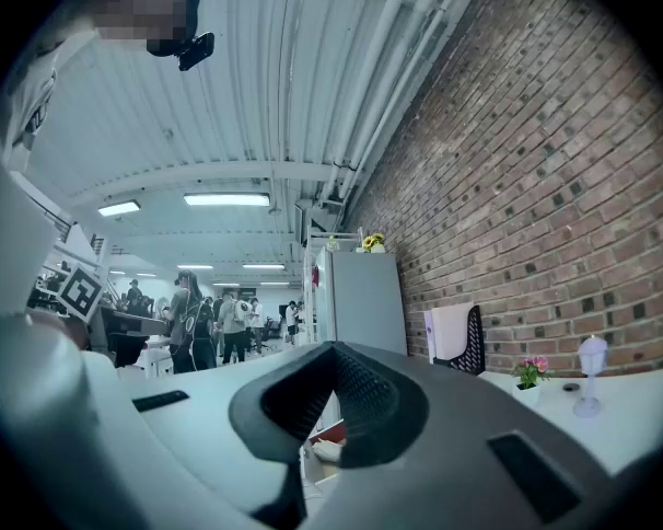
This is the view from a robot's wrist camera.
Is pixel 256,137 less than 290 centimetres out from the lens? (yes/no)
Yes

Camera distance of pixel 252,149? Roughly is fine. Don't use digits.
One hundred sixty-six centimetres

Who's closer to the camera, pixel 295,239 or pixel 337,338?
Pixel 337,338

How far is pixel 256,137 located from pixel 234,185? Roughly is fine. Don't use digits.
Ninety-seven centimetres

Find the depth of pixel 407,345. Roughly is fine. Don't use digits.
One hundred twelve centimetres

Using depth, how far is pixel 337,338 from pixel 407,345? Roughly is fine. Don't use digits.
Fifty-nine centimetres

Find the distance between pixel 234,185 and the camera. Roughly is fine. Don't use digits.
Two hundred twenty-one centimetres

need distance pixel 295,239 to pixel 252,149
Roughly is fine. Don't use digits.
Two hundred twenty-four centimetres

